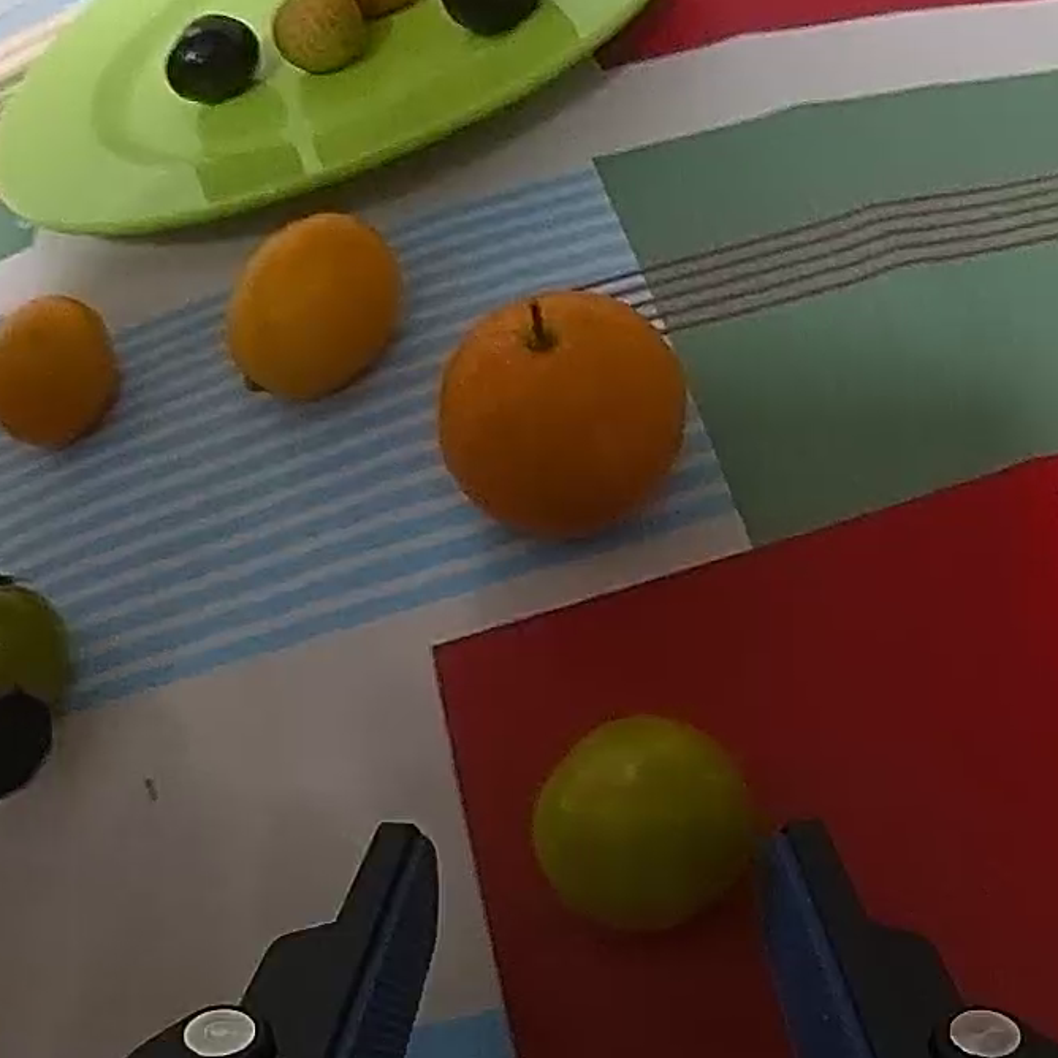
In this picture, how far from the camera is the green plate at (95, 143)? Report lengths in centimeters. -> ~24 cm
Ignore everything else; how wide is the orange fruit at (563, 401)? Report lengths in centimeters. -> ~4 cm
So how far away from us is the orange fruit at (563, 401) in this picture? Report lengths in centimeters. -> ~14 cm
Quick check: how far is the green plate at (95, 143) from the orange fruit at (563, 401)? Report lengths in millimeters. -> ~204 mm
